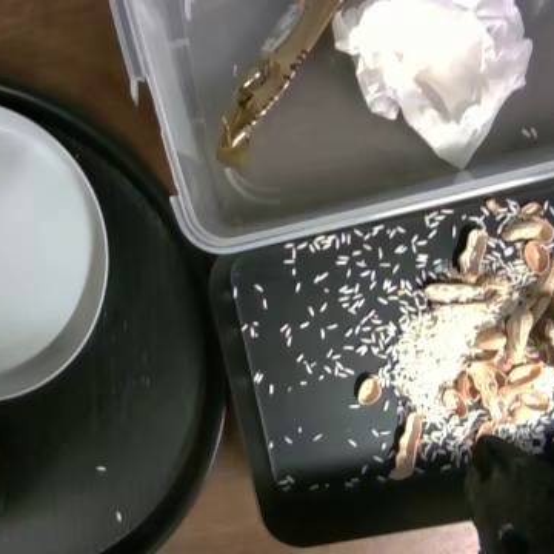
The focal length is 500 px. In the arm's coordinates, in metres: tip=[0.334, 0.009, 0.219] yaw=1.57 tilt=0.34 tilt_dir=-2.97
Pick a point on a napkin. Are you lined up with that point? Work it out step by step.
Napkin: pixel (433, 62)
Going straight down, the gripper lands at: (249, 296)
Error right in the picture ≈ 0.095 m
Error up in the picture ≈ 0.130 m
Picture right, in the arm's axes = (cos(yaw), sin(yaw)) = (cos(1.57), sin(1.57)) = (0.001, 1.000)
Picture up, in the arm's axes = (-sin(yaw), cos(yaw)) = (-1.000, 0.001)
Move = error right × picture right + error up × picture up = 0.095 × (0.001, 1.000) + 0.130 × (-1.000, 0.001) = (-0.130, 0.095) m
New position = tip + move = (0.334, 0.009) + (-0.130, 0.095) = (0.204, 0.104) m
Distance to move = √((-0.130)² + 0.095²) = 0.161 m
Lined up (within 0.02 m)? 0.161 ≥ 0.02, so no
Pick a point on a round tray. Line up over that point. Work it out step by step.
Round tray: pixel (108, 460)
Going straight down, the gripper lands at: (249, 296)
Error right in the picture ≈ -0.095 m
Error up in the picture ≈ -0.115 m
Picture right, in the arm's axes = (cos(yaw), sin(yaw)) = (cos(1.57), sin(1.57)) = (0.001, 1.000)
Picture up, in the arm's axes = (-sin(yaw), cos(yaw)) = (-1.000, 0.001)
Move = error right × picture right + error up × picture up = -0.095 × (0.001, 1.000) + (-0.115) × (-1.000, 0.001) = (0.115, -0.095) m
New position = tip + move = (0.334, 0.009) + (0.115, -0.095) = (0.449, -0.086) m
Distance to move = √(0.115² + (-0.095)²) = 0.149 m
Lined up before moving (within 0.02 m)? 0.149 ≥ 0.02, so no
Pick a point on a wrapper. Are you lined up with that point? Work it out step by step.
Wrapper: pixel (268, 77)
Going straight down, the gripper lands at: (249, 296)
Error right in the picture ≈ 0.010 m
Error up in the picture ≈ 0.126 m
Picture right, in the arm's axes = (cos(yaw), sin(yaw)) = (cos(1.57), sin(1.57)) = (0.001, 1.000)
Picture up, in the arm's axes = (-sin(yaw), cos(yaw)) = (-1.000, 0.001)
Move = error right × picture right + error up × picture up = 0.010 × (0.001, 1.000) + 0.126 × (-1.000, 0.001) = (-0.126, 0.010) m
New position = tip + move = (0.334, 0.009) + (-0.126, 0.010) = (0.208, 0.019) m
Distance to move = √((-0.126)² + 0.010²) = 0.126 m
Lined up (within 0.02 m)? 0.126 ≥ 0.02, so no
